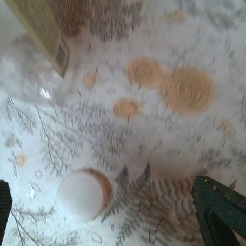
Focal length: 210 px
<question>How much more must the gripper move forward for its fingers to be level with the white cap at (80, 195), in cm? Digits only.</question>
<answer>5.5</answer>
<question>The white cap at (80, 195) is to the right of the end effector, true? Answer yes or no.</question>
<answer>no</answer>
